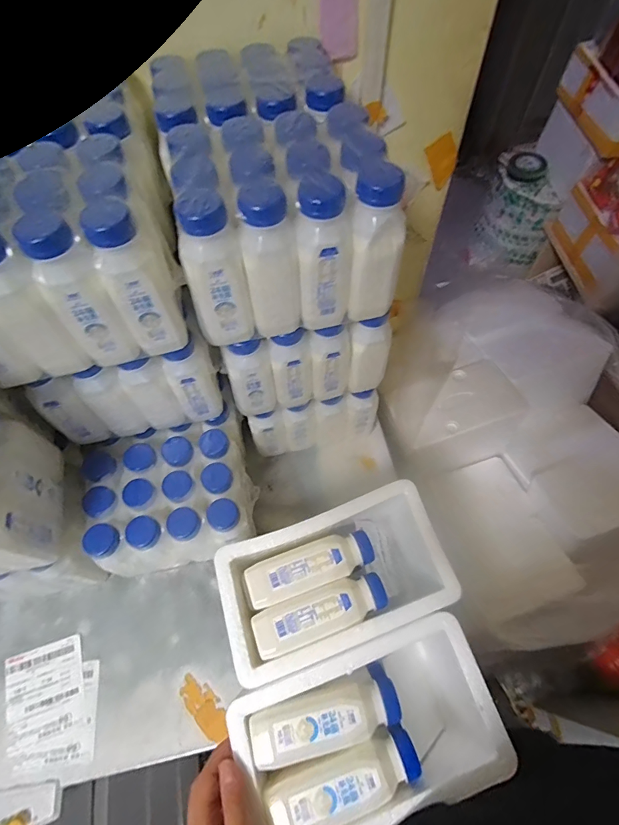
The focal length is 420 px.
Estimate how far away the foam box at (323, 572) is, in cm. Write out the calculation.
Edges: (225, 627), (440, 544)
Real span ≈ 29.9 cm
Span in pixels = sqrt((440 - 225)^2 + (627 - 544)^2) = 230 px
Depth = focal length * real span / span in pixels = 420 * 29.9 / 230 = 54.6 cm
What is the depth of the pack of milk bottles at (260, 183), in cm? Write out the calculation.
Edges: (266, 44), (313, 331)
Real span ≈ 31.4 cm
Span in pixels = sqrt((313 - 266)^2 + (331 - 44)^2) = 291 px
Depth = focal length * real span / span in pixels = 420 * 31.4 / 291 = 45.3 cm
